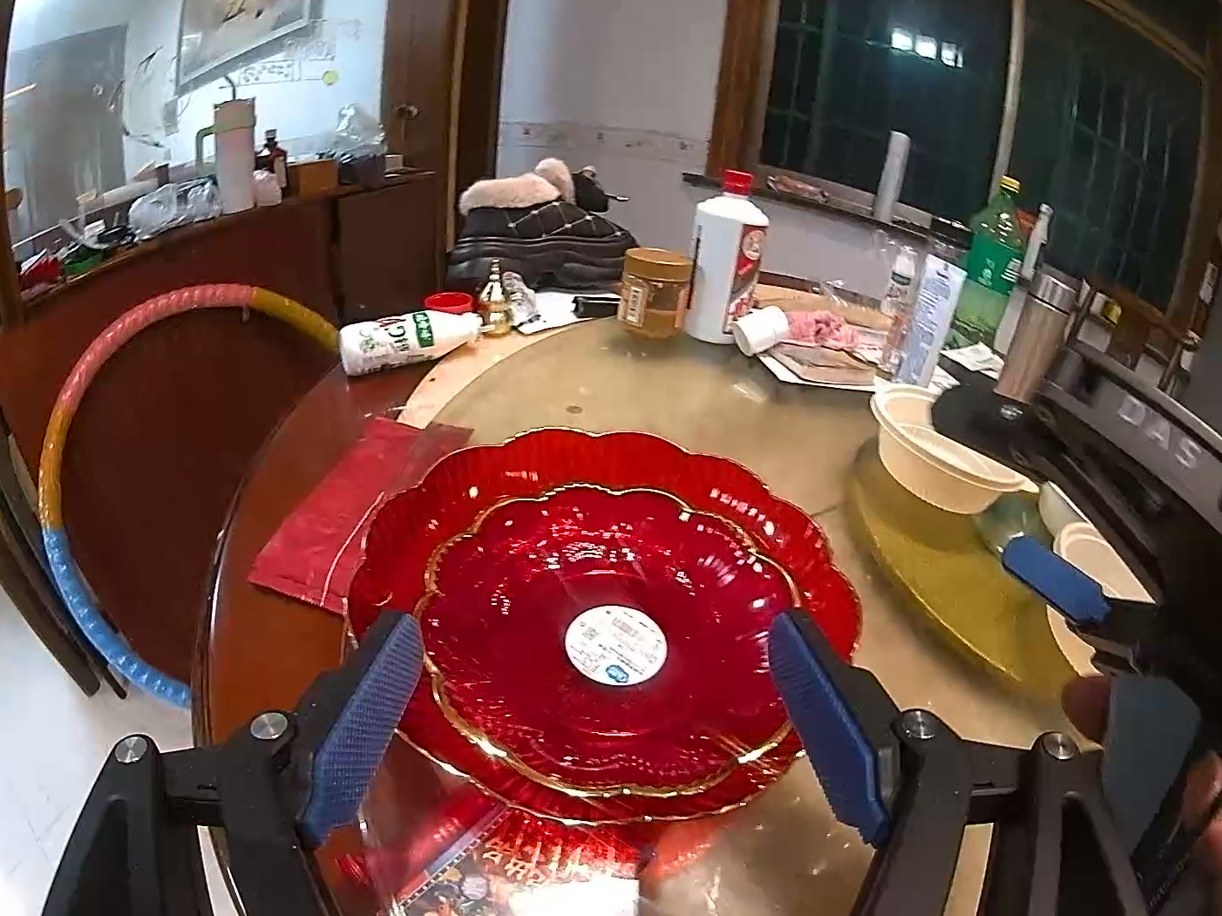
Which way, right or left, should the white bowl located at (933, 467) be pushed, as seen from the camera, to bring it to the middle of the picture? left
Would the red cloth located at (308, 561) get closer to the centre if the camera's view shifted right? no
